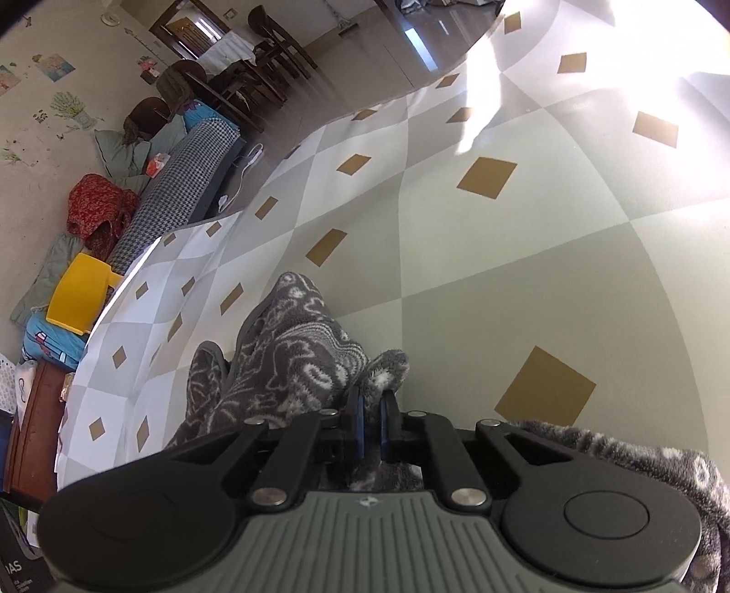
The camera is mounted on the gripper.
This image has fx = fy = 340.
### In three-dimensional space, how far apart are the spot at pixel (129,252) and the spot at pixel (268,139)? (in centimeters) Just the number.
118.6

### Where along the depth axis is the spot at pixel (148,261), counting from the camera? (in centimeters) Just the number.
83.0

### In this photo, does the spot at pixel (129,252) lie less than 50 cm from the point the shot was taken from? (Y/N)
N

